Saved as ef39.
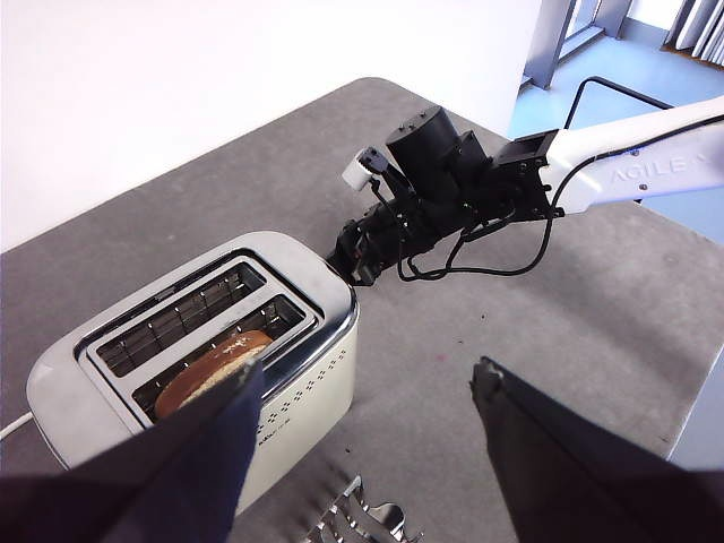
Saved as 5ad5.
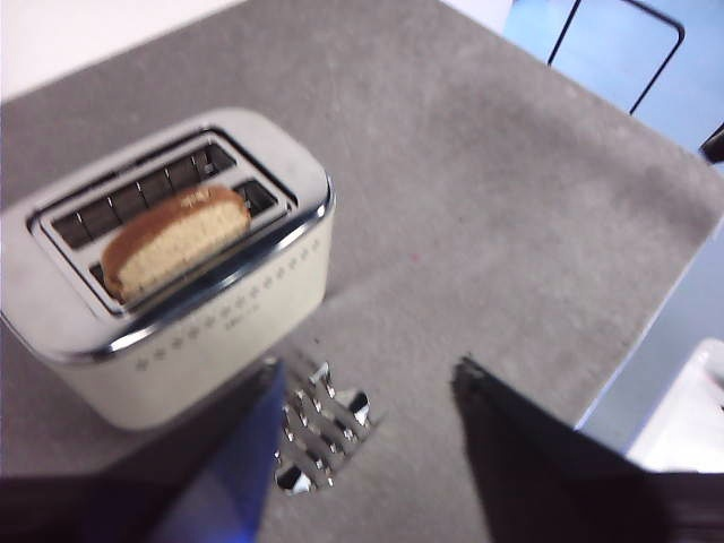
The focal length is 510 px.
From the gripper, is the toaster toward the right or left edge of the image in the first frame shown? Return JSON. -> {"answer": "left"}
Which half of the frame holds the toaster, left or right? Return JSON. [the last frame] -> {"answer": "left"}
